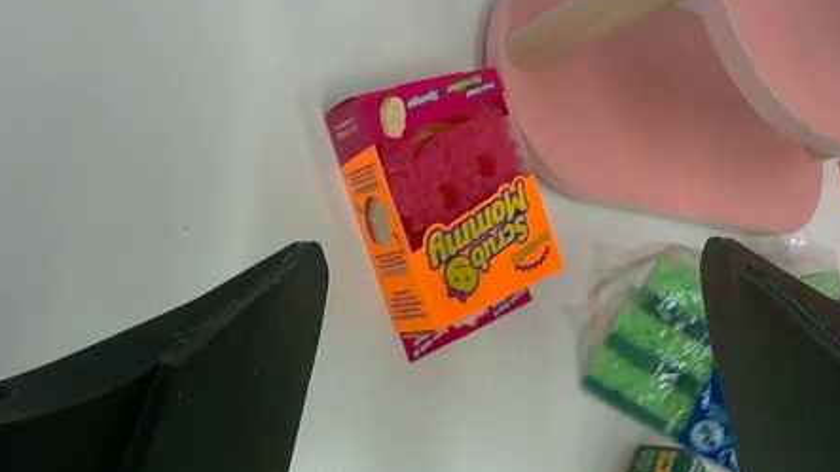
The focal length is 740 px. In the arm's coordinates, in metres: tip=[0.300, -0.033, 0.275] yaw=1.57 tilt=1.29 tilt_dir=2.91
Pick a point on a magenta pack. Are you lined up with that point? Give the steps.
Magenta pack: at (450, 209)
Where the gripper would land if it went straight down: (169, 349)
Offset right in the image ~ 0.128 m
Offset up in the image ~ 0.082 m
Image right, in the arm's axes = (cos(yaw), sin(yaw)) = (cos(1.57), sin(1.57)) = (0.001, 1.000)
Image up, in the arm's axes = (-sin(yaw), cos(yaw)) = (-1.000, 0.001)
Move = offset right * image right + offset up * image up = 0.128 * (0.001, 1.000) + 0.082 * (-1.000, 0.001) = (-0.082, 0.128) m
Goal = tip + move = (0.300, -0.033) + (-0.082, 0.128) = (0.218, 0.095) m
Distance to move = sqrt((-0.082)**2 + 0.128**2) = 0.152 m
Lined up (within 0.02 m)? 0.152 >= 0.02, so no
